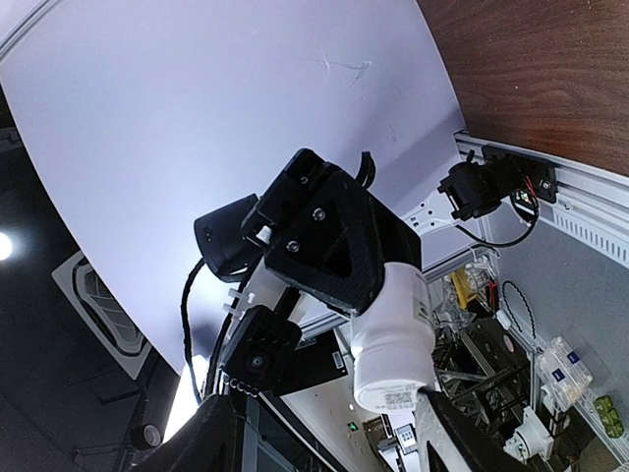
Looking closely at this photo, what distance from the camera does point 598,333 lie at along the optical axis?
40.6 cm

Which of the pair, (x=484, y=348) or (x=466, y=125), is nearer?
(x=466, y=125)

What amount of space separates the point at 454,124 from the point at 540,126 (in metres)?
0.291

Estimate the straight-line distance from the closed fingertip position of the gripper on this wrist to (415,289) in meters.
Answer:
0.051

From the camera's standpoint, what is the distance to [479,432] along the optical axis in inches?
2.54

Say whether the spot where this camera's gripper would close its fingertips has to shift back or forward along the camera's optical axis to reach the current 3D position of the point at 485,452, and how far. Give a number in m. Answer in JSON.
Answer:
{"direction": "back", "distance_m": 0.036}

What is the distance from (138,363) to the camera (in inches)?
83.45

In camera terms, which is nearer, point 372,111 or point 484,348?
point 372,111

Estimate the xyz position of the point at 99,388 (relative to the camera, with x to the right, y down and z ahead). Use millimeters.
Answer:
(-1886, 1337, 2215)

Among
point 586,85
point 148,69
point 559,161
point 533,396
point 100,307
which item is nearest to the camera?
point 586,85

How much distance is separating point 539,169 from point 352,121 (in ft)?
1.240

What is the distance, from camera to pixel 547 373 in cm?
51.7

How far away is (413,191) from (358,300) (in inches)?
25.38

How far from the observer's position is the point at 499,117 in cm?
48.4

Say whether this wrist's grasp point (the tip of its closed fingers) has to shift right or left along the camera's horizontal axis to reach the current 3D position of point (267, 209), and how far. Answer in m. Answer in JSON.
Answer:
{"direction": "left", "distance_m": 0.030}

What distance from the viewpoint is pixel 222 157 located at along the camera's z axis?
0.659 metres

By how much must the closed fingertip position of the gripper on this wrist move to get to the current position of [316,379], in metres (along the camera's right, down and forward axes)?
(-0.008, 0.363, 0.802)

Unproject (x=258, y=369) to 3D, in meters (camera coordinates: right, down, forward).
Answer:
(-0.036, 0.082, 0.188)

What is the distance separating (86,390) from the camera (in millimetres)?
2211

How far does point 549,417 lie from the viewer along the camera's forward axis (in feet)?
2.090

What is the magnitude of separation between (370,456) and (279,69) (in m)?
5.523

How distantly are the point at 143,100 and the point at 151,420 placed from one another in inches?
102.67

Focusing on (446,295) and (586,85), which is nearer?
(586,85)

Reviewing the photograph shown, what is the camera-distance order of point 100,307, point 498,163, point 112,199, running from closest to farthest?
point 498,163 → point 112,199 → point 100,307

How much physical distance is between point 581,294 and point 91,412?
3.439 metres

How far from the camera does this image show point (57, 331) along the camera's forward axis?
6.538 feet

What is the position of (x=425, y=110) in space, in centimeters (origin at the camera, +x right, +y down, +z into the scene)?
(22.6, -26.2, 65.6)
